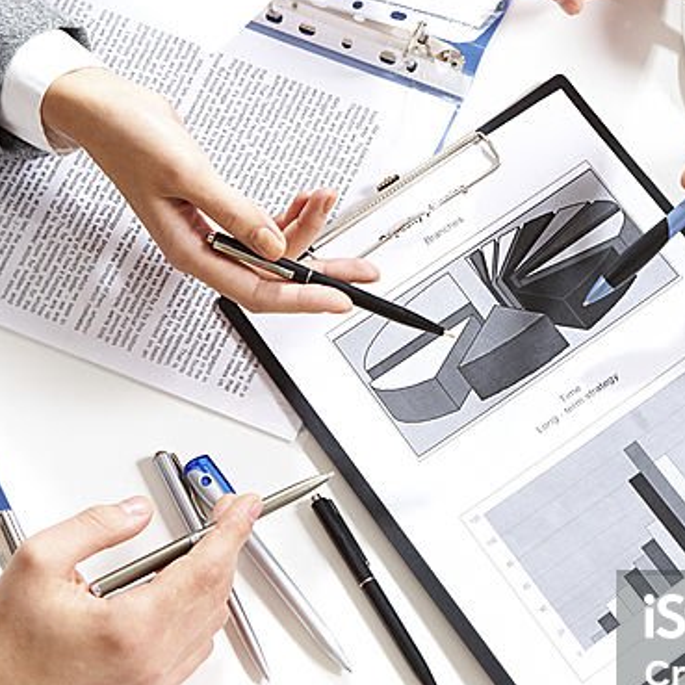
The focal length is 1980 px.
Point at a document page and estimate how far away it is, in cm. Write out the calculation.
Location: (568, 405)
Edges: (409, 193), (682, 565)
Size in pixels = sqrt((682 - 409)^2 + (565 - 193)^2) = 461 px
Actual size ≈ 25.1 cm
Depth = focal length * actual size / size in pixels = 1980 * 25.1 / 461 = 107.8 cm
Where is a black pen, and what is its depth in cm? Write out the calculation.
Location: (322, 281)
Edges: (206, 238), (448, 333)
Size in pixels = sqrt((448 - 206)^2 + (333 - 238)^2) = 260 px
Actual size ≈ 14.0 cm
Depth = focal length * actual size / size in pixels = 1980 * 14.0 / 260 = 106.6 cm
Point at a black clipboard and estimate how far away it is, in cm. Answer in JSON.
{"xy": [420, 561], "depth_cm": 106.4}
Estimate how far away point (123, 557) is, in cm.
107.6
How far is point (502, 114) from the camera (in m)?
1.128
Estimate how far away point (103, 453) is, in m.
1.091
